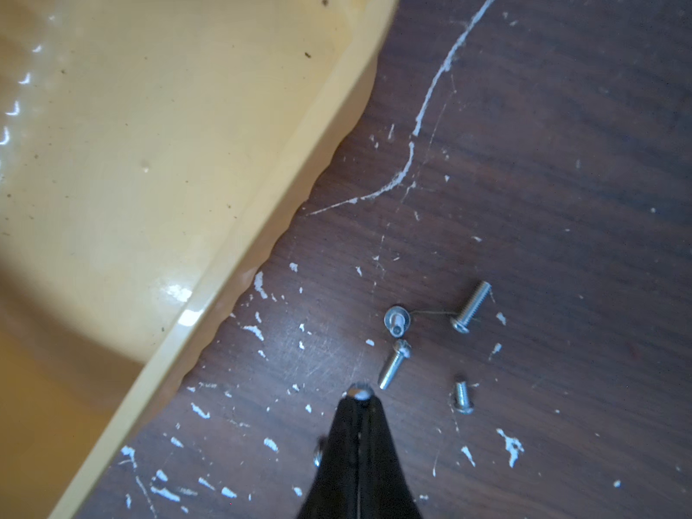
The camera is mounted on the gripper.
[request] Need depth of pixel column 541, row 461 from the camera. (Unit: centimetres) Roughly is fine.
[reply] Its depth is about 13 cm.
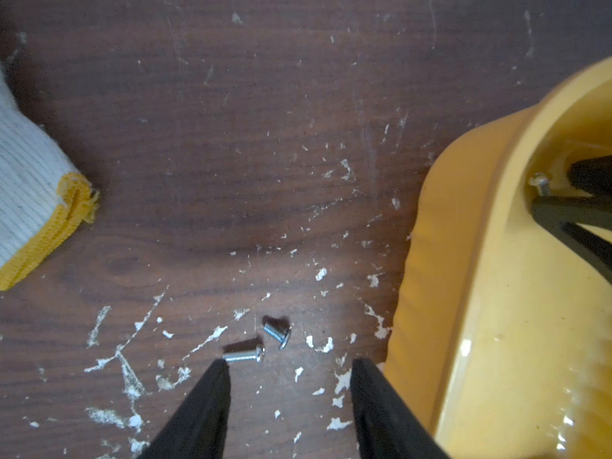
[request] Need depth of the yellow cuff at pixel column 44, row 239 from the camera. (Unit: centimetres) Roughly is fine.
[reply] Its depth is about 11 cm.
